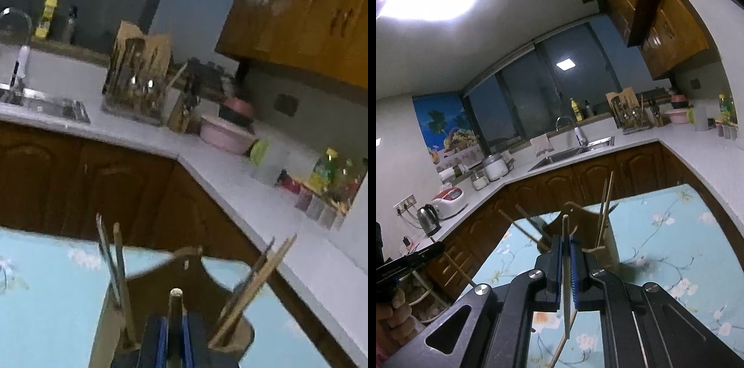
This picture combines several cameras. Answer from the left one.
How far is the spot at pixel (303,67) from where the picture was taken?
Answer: 1.27 meters
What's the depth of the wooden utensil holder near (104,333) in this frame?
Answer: 0.33 meters
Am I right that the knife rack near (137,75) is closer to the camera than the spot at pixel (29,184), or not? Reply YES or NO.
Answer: NO
